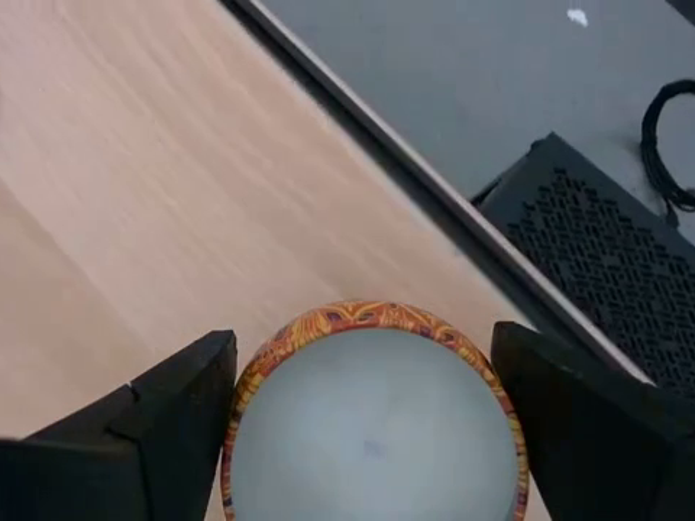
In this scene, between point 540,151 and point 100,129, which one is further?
point 540,151

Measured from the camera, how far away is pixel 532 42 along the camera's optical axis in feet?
4.016

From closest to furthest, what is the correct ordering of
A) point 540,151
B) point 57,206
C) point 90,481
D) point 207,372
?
1. point 90,481
2. point 207,372
3. point 57,206
4. point 540,151

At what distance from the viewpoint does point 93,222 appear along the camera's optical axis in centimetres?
14.1

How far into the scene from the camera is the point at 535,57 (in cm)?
121.9

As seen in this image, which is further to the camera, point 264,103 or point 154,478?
point 264,103

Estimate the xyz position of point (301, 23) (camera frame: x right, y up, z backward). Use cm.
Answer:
(-11.9, 61.0, -119.9)

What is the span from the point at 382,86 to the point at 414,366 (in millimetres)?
1191

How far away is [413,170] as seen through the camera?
0.278 m

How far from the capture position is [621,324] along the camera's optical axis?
580 mm

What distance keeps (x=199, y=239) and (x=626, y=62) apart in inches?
55.72

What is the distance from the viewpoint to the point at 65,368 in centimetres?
13.6

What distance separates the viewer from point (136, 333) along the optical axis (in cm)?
13.8

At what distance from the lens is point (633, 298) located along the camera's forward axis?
0.584 m

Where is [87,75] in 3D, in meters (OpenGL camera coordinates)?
(-0.084, 0.060, -0.146)

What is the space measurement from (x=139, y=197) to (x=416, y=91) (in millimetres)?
1149

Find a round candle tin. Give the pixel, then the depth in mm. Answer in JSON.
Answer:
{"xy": [372, 413], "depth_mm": 93}

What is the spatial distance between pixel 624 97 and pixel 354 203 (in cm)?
133.8
